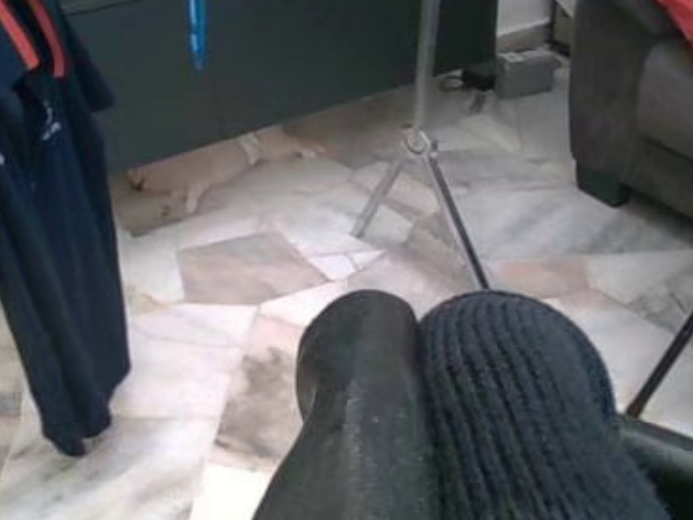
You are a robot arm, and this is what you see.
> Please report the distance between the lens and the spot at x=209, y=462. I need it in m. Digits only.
1.14
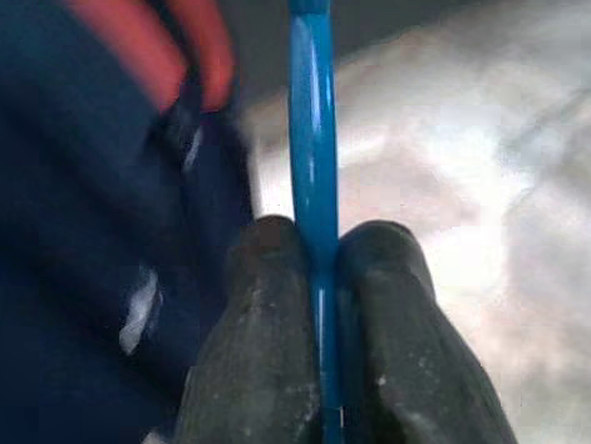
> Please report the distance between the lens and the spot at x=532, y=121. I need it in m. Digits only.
1.04
